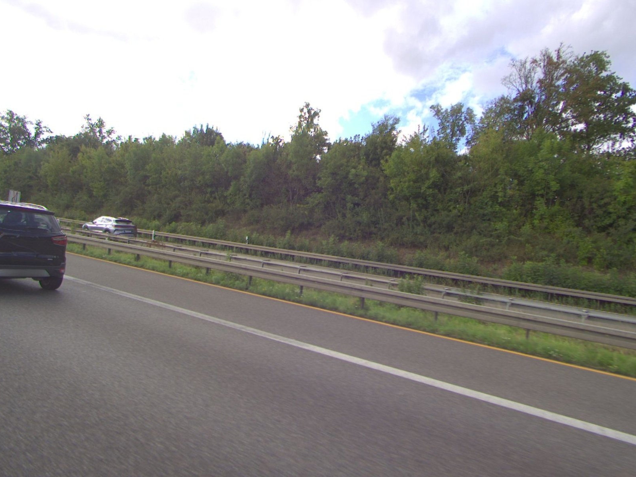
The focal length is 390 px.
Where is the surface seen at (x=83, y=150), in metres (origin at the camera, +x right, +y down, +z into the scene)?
(-31.27, -11.23, 52.57)

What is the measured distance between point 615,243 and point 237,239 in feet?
80.1

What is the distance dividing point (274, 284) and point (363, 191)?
17.9 m

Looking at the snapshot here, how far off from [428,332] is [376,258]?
615 inches

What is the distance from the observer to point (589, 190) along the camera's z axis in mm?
22097

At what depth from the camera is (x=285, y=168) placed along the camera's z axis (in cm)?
3574

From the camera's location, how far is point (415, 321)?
9.36 metres

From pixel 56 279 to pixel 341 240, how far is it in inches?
895

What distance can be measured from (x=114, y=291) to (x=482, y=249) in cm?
2072

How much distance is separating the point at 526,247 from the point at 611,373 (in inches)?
680

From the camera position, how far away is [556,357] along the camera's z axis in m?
7.66

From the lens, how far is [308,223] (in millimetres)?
30918

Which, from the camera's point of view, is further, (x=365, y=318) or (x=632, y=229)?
(x=632, y=229)

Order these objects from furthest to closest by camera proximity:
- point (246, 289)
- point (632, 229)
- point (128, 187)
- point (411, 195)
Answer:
point (128, 187), point (411, 195), point (632, 229), point (246, 289)

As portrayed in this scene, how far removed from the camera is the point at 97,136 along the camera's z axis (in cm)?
6772

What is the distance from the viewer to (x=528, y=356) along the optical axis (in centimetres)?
761

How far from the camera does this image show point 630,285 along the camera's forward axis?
1803cm

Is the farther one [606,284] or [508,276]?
[508,276]

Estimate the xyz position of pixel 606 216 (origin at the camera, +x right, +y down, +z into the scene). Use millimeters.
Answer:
(16192, -1168, 22025)

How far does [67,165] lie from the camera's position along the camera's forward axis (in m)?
53.1

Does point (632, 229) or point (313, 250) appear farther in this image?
point (313, 250)

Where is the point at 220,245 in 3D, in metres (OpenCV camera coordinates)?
(-7.74, 0.54, 31.22)

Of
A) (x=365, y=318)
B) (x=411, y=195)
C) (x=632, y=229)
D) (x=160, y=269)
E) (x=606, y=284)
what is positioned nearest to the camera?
(x=365, y=318)
